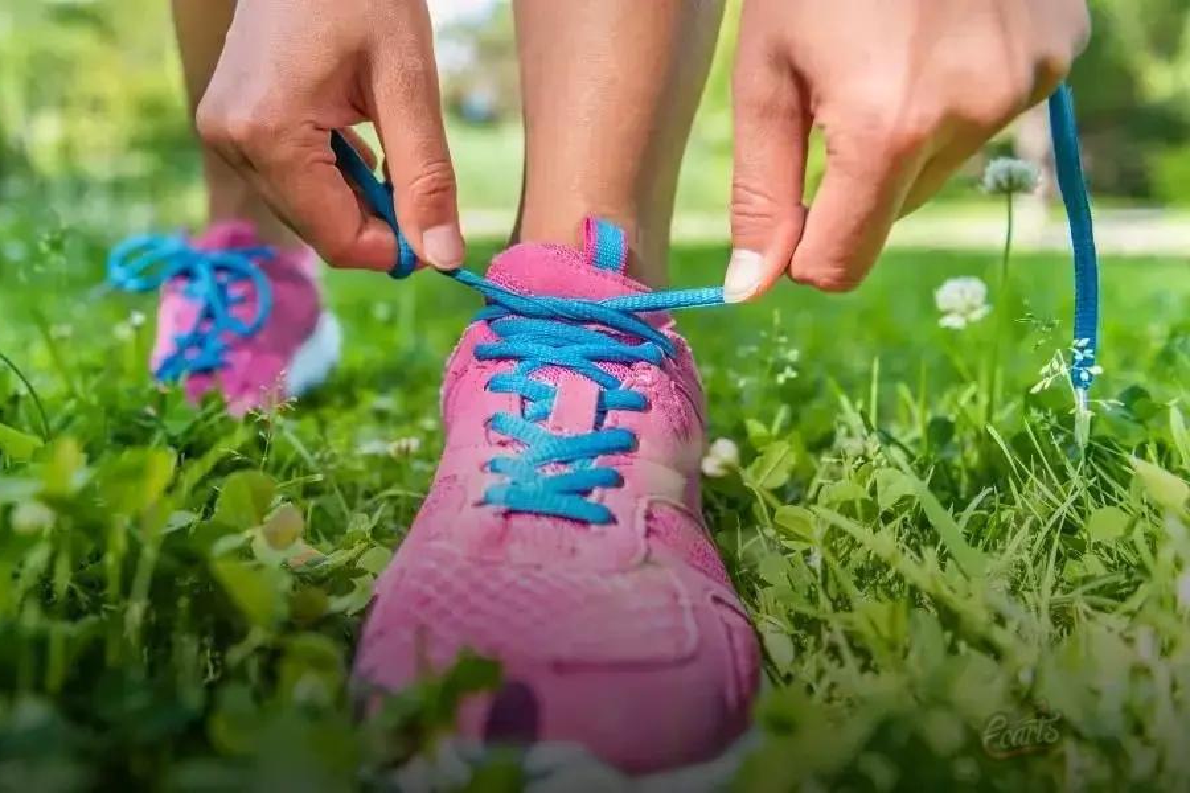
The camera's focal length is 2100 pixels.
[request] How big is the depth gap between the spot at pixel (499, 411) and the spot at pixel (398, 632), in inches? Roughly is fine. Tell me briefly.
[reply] Around 3 inches, I think.
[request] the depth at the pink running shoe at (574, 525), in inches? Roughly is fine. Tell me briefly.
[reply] Close to 22 inches.
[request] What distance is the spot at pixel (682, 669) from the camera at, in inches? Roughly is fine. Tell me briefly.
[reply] About 21 inches from the camera.
